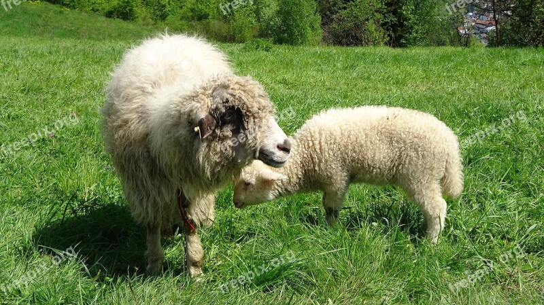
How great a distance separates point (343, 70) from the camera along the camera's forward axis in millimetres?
9375

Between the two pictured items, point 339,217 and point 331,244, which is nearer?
point 331,244

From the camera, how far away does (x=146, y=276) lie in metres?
3.20

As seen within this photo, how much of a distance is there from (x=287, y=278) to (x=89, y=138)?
3.13m

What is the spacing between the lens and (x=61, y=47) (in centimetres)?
1132

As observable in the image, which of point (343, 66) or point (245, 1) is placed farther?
point (245, 1)

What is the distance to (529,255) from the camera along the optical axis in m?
3.20

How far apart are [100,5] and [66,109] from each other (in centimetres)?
2603

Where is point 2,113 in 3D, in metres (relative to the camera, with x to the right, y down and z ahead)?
(-3.22, -0.46, 5.77)

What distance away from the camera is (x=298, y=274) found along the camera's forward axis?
2.96m

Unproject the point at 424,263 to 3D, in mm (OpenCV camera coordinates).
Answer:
(953, 696, 3020)

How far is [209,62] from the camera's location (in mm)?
3711

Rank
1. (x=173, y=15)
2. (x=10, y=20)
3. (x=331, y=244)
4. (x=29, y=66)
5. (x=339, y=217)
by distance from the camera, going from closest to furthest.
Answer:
(x=331, y=244) → (x=339, y=217) → (x=29, y=66) → (x=10, y=20) → (x=173, y=15)

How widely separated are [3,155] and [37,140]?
505mm

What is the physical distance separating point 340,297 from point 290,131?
2.95 m

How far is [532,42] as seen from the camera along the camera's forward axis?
52.4 ft

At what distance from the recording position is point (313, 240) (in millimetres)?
3301

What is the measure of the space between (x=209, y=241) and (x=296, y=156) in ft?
3.20

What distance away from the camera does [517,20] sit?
1650 cm

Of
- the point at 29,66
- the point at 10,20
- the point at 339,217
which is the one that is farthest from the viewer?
the point at 10,20

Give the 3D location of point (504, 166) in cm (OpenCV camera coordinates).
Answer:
(210, 13, 437)

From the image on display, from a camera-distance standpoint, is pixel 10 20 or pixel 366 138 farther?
pixel 10 20

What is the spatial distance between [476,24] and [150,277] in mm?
22859
